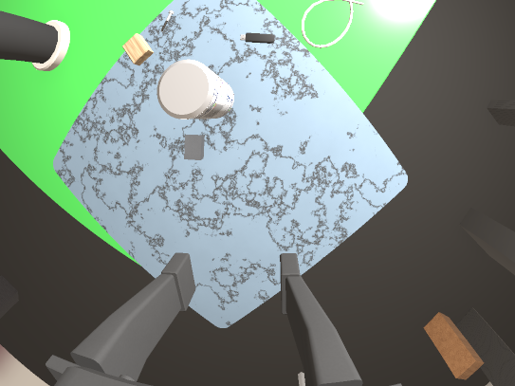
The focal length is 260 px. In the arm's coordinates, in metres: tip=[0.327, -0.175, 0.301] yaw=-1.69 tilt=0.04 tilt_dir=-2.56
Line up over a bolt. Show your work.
Bolt: pixel (170, 13)
Going straight down, the gripper lands at: (256, 176)
Gap right in the picture ≈ -0.115 m
Gap up in the picture ≈ 0.240 m
Picture right, in the arm's axes = (cos(yaw), sin(yaw)) = (cos(-1.69), sin(-1.69)) = (-0.119, -0.993)
Picture up, in the arm's axes = (-sin(yaw), cos(yaw)) = (0.993, -0.119)
Move = gap right * picture right + gap up * picture up = -0.115 * (-0.119, -0.993) + 0.240 * (0.993, -0.119) = (0.252, 0.086) m
Target = tip + move = (0.327, -0.175) + (0.252, 0.086) = (0.579, -0.089) m
Length of the move = sqrt(0.252^2 + 0.086^2) = 0.266 m
Lined up to begin with (within 0.02 m)? 0.266 >= 0.02, so no
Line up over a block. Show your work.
Block: pixel (193, 147)
Going straight down, the gripper lands at: (256, 176)
Gap right in the picture ≈ -0.080 m
Gap up in the picture ≈ 0.046 m
Picture right, in the arm's axes = (cos(yaw), sin(yaw)) = (cos(-1.69), sin(-1.69)) = (-0.119, -0.993)
Picture up, in the arm's axes = (-sin(yaw), cos(yaw)) = (0.993, -0.119)
Move = gap right * picture right + gap up * picture up = -0.080 * (-0.119, -0.993) + 0.046 * (0.993, -0.119) = (0.055, 0.074) m
Target = tip + move = (0.327, -0.175) + (0.055, 0.074) = (0.382, -0.101) m
Length of the move = sqrt(0.055^2 + 0.074^2) = 0.092 m
Lined up to begin with (within 0.02 m)? 0.092 >= 0.02, so no
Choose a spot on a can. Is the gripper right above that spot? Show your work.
Can: pixel (193, 92)
Going straight down, the gripper lands at: (256, 176)
Gap right in the picture ≈ -0.043 m
Gap up in the picture ≈ 0.104 m
Picture right, in the arm's axes = (cos(yaw), sin(yaw)) = (cos(-1.69), sin(-1.69)) = (-0.119, -0.993)
Picture up, in the arm's axes = (-sin(yaw), cos(yaw)) = (0.993, -0.119)
Move = gap right * picture right + gap up * picture up = -0.043 * (-0.119, -0.993) + 0.104 * (0.993, -0.119) = (0.108, 0.030) m
Target = tip + move = (0.327, -0.175) + (0.108, 0.030) = (0.435, -0.145) m
Length of the move = sqrt(0.108^2 + 0.030^2) = 0.112 m
Lined up (within 0.02 m)? 0.112 >= 0.02, so no
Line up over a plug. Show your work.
Plug: pixel (258, 38)
Going straight down, the gripper lands at: (256, 176)
Gap right in the picture ≈ 0.008 m
Gap up in the picture ≈ 0.187 m
Picture right, in the arm's axes = (cos(yaw), sin(yaw)) = (cos(-1.69), sin(-1.69)) = (-0.119, -0.993)
Picture up, in the arm's axes = (-sin(yaw), cos(yaw)) = (0.993, -0.119)
Move = gap right * picture right + gap up * picture up = 0.008 * (-0.119, -0.993) + 0.187 * (0.993, -0.119) = (0.185, -0.030) m
Target = tip + move = (0.327, -0.175) + (0.185, -0.030) = (0.512, -0.205) m
Length of the move = sqrt(0.185^2 + (-0.030)^2) = 0.187 m
Lined up to begin with (within 0.02 m)? 0.187 >= 0.02, so no
